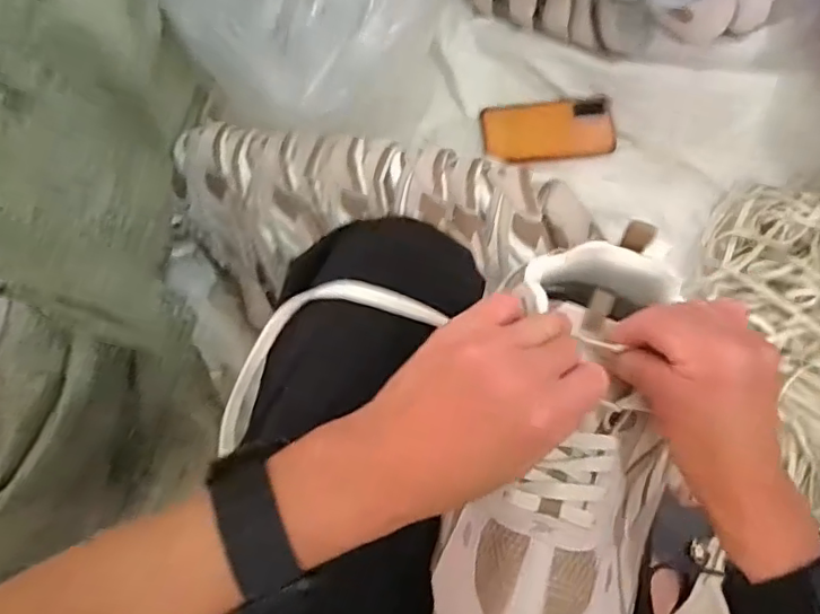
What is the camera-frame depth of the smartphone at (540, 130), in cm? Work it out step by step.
Opposite edges: (482, 138), (614, 124)
Physical span across the view ~ 17.0 cm
Apparent span = sqrt((614 - 482)**2 + (138 - 124)**2) = 133 px
Focal length ~ 650 px
Depth = focal length * physical span / apparent span = 650 * 17.0 / 133 = 83.1 cm
